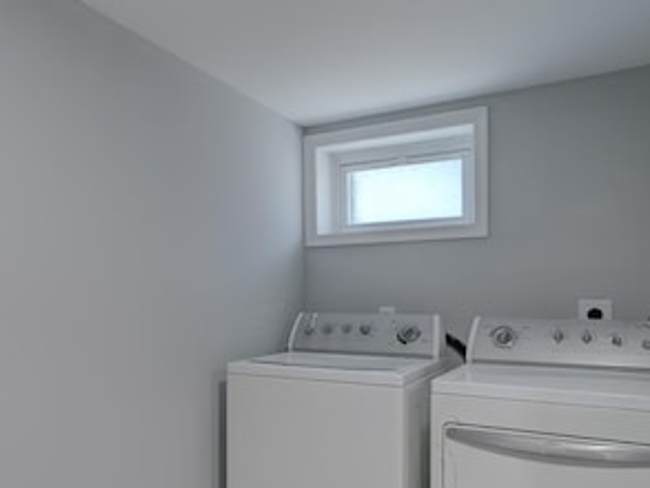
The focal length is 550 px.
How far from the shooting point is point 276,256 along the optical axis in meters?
2.63

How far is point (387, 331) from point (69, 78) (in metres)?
1.47

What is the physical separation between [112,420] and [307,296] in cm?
137

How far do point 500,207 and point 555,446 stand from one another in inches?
46.6

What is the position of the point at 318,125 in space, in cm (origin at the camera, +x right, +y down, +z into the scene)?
(-6, -58, 290)

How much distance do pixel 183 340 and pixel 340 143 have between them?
53.2 inches

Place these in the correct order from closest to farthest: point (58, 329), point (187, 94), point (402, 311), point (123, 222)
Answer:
point (58, 329), point (123, 222), point (187, 94), point (402, 311)

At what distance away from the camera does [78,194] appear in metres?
1.60

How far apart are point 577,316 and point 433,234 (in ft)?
2.22

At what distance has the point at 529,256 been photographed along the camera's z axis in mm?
2434

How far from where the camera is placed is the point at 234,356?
2.26 m

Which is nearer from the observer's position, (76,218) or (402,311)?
(76,218)

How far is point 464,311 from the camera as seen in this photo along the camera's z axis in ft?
8.21

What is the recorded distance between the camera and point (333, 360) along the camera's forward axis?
7.07 ft

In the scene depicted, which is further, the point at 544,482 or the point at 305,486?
the point at 305,486

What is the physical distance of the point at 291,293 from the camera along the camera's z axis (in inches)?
108

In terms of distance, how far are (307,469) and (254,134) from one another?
4.74 ft

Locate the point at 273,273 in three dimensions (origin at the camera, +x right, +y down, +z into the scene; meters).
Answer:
(-0.26, 0.16, 2.60)

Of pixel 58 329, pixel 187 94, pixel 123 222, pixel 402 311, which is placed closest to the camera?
pixel 58 329

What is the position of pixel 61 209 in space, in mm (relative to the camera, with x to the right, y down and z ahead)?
(-771, -93, 1541)

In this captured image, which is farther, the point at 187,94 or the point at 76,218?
the point at 187,94

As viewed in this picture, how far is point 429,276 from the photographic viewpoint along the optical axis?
2.60 meters

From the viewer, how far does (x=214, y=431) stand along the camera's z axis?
2106 millimetres
